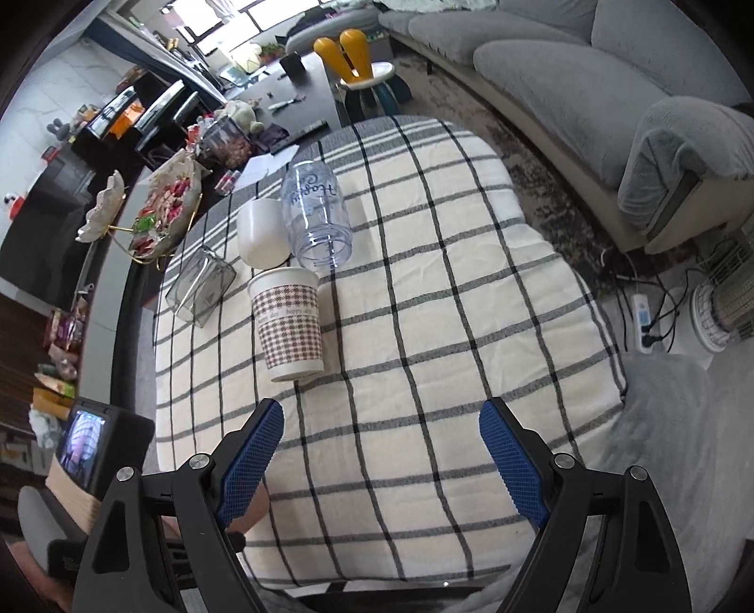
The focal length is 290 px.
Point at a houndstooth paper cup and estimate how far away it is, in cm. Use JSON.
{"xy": [289, 325], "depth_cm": 23.7}
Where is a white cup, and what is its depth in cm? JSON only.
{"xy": [262, 233], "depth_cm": 28.7}
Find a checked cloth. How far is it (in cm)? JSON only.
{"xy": [424, 377], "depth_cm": 24.2}
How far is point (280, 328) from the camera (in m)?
0.235
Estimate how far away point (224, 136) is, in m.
0.558
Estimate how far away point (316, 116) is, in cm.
60.6
